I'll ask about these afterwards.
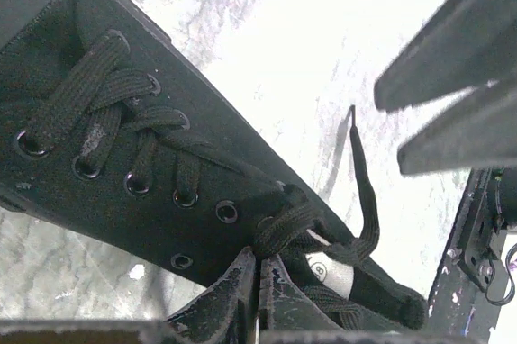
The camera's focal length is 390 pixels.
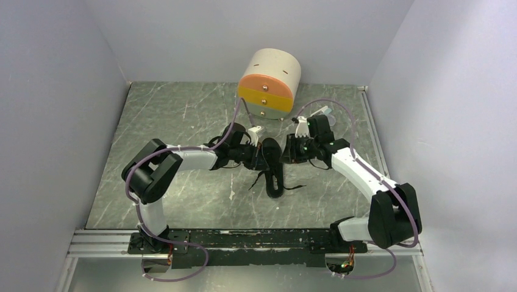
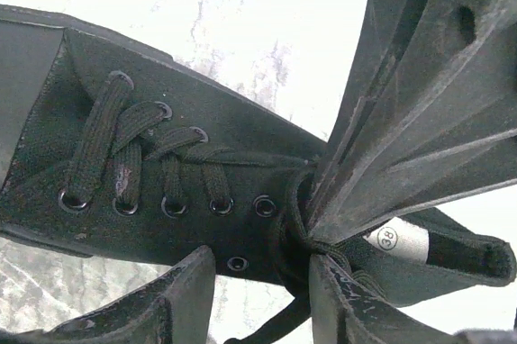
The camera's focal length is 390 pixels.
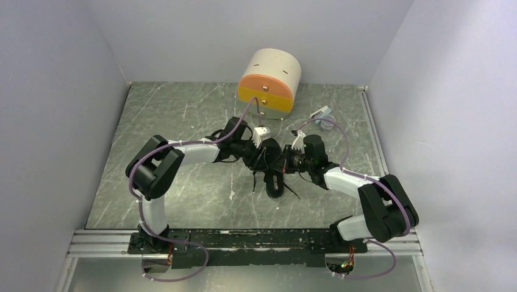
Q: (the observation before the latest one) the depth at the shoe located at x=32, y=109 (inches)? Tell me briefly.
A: 4.8 inches from the camera.
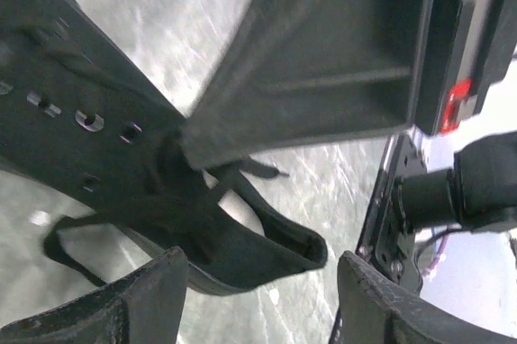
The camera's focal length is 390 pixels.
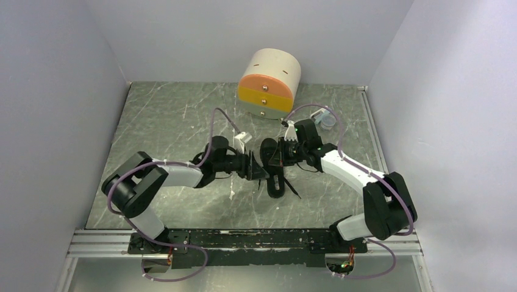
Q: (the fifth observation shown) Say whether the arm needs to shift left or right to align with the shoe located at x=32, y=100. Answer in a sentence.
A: That's left.
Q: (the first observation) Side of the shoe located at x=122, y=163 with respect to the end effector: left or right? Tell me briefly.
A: Left, as far as I can tell.
